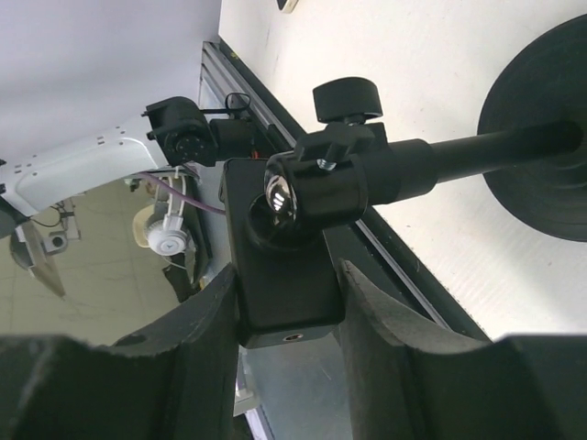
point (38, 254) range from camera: 29.2 in
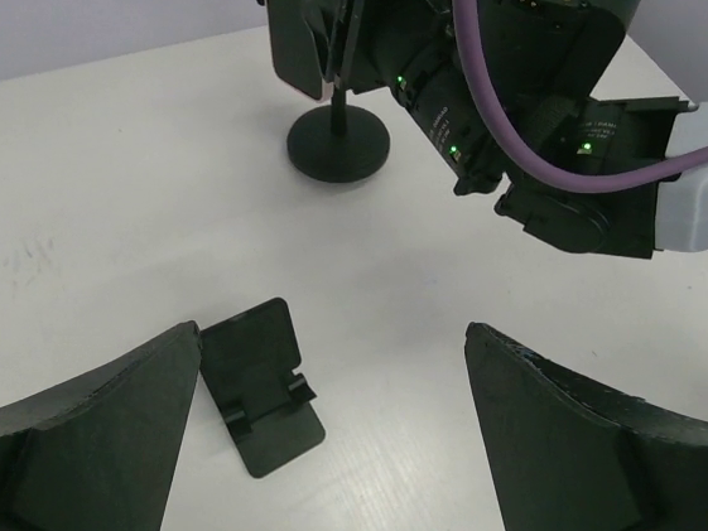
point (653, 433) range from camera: 2.7 in
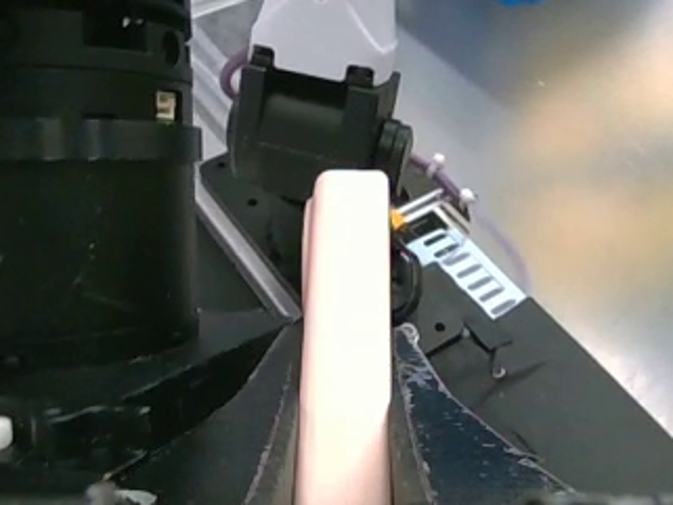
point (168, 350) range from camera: 5.3 in
